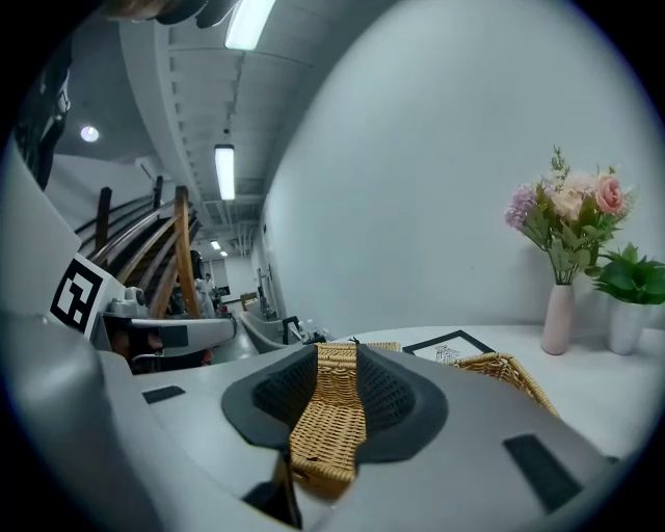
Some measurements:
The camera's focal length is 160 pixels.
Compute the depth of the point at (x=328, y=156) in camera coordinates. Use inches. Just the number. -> 32
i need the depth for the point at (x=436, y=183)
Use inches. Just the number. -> 15
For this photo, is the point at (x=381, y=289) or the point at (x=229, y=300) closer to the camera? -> point at (x=381, y=289)
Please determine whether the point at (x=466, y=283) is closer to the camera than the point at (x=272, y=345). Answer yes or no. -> Yes
